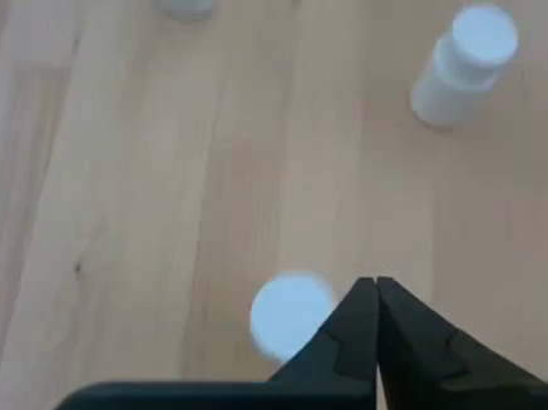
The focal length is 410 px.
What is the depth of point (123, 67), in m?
0.257
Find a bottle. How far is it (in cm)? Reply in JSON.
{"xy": [475, 48], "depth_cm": 20.4}
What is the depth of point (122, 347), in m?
0.219
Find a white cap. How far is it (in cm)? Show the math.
Position in the image: (295, 301)
Edge pixels: (257, 345), (319, 277)
Apparent size = √((319 − 257)² + (345 − 277)²) = 92 px
Actual size ≈ 3.7 cm
Depth = focal length × actual size / apparent size = 410 × 3.7 / 92 = 16.5 cm
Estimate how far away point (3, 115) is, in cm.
24.2
